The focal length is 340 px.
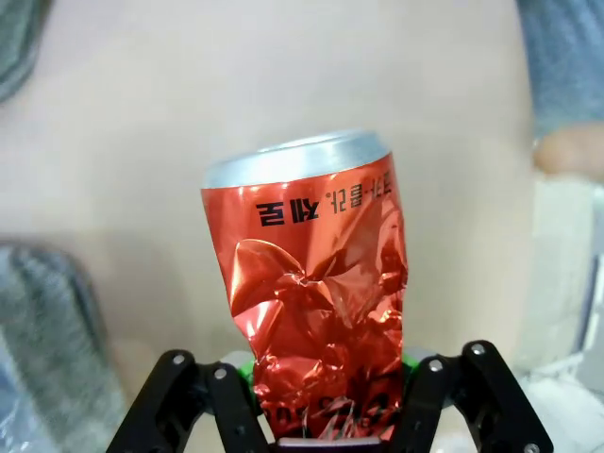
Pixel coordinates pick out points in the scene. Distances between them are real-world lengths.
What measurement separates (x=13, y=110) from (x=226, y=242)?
0.545ft

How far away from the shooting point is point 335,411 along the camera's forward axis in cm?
9.2

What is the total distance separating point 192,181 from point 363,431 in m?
0.123

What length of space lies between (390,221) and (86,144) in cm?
14.6

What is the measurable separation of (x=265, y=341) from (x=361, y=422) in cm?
3.9

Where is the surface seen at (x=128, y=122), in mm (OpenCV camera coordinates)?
(-81, -52, 144)

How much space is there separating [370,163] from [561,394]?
1.828 m

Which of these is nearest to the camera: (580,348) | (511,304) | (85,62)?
(85,62)

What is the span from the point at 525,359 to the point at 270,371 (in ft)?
5.257

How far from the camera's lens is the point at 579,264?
3.823 ft

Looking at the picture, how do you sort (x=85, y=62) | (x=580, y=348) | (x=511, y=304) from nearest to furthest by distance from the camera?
(x=85, y=62), (x=511, y=304), (x=580, y=348)

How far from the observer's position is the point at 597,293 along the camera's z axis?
1142 millimetres

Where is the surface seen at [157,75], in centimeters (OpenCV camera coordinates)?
(-6.7, -7.4, 14.0)

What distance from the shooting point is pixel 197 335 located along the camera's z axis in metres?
0.166

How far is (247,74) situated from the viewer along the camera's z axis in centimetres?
14.1

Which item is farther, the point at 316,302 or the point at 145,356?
the point at 145,356

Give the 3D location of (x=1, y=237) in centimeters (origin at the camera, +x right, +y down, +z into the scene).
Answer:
(-17.9, 0.2, 15.1)

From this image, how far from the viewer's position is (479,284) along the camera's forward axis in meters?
0.163

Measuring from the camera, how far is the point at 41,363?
0.115 metres

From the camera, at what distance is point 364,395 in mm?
94

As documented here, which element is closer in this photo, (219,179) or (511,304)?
(219,179)

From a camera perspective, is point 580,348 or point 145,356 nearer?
point 145,356

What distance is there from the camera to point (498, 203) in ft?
0.507
